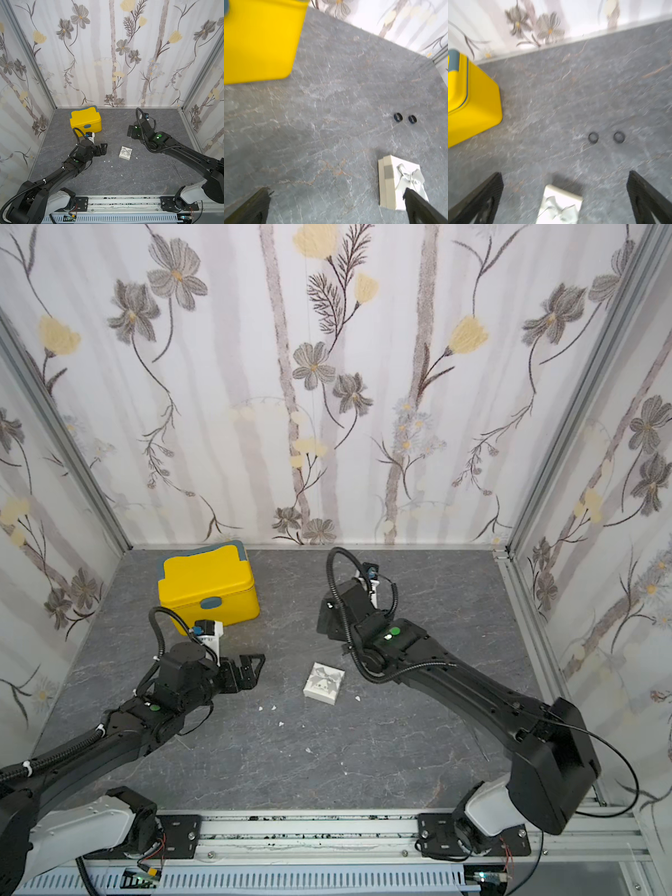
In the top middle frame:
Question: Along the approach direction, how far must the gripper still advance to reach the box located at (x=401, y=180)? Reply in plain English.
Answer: Estimated 3.3 inches.

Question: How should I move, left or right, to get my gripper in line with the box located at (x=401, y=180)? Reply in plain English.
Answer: Right!

